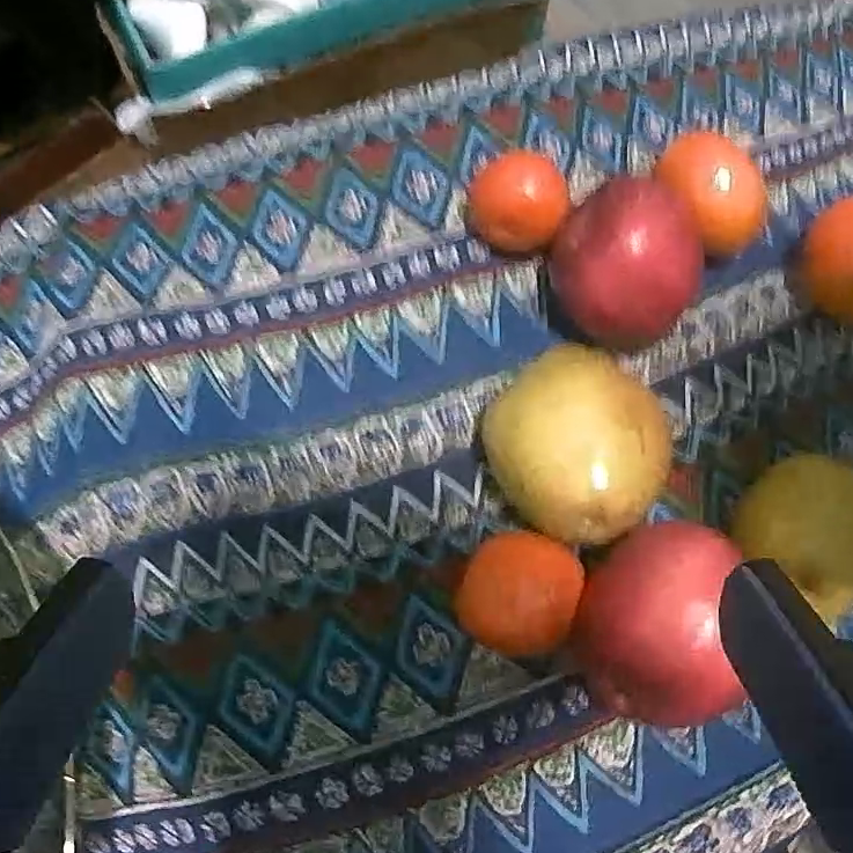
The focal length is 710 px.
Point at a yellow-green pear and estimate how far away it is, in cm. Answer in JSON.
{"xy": [578, 445], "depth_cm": 23.3}
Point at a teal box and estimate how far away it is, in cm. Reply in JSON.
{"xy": [338, 15], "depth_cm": 46.0}
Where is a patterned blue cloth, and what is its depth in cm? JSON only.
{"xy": [254, 388], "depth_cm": 29.7}
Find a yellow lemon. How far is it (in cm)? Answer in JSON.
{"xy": [815, 517], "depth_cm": 22.1}
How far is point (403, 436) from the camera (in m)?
0.295
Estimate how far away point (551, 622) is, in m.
0.225
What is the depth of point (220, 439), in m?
0.282
